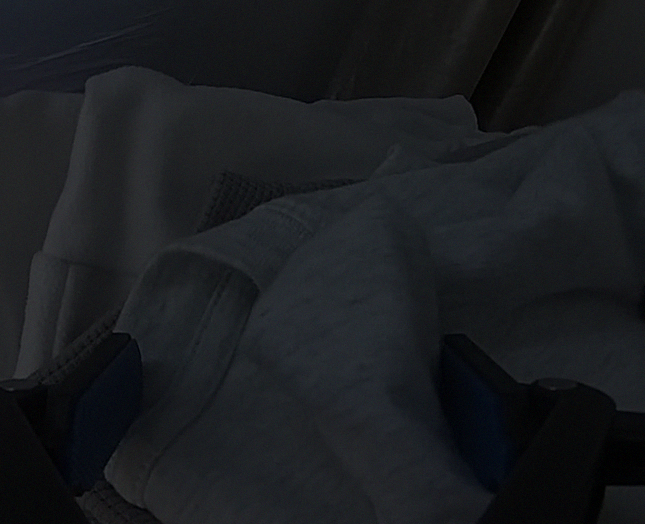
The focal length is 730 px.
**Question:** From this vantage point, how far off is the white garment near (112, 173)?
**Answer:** 0.174 meters

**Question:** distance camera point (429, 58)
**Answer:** 0.852 meters

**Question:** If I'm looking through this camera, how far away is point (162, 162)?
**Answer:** 0.175 meters

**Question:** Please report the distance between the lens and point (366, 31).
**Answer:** 0.920 meters

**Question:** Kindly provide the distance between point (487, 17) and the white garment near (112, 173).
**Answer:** 0.743 meters

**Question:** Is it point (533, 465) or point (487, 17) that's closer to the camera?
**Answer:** Point (533, 465)

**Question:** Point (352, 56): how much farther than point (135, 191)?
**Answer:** 0.777 meters

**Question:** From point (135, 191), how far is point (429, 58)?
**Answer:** 0.740 meters

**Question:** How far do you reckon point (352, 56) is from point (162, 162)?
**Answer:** 0.817 meters

